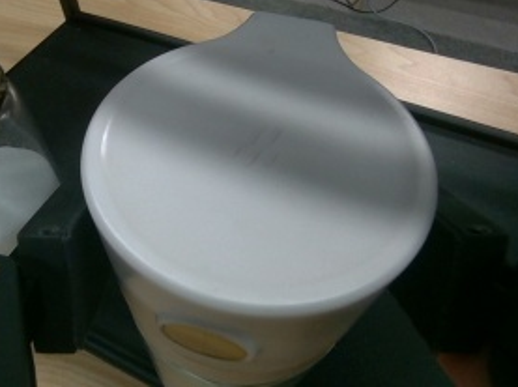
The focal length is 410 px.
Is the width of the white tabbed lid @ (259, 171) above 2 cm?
yes
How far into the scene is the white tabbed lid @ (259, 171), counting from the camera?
~5.5 cm
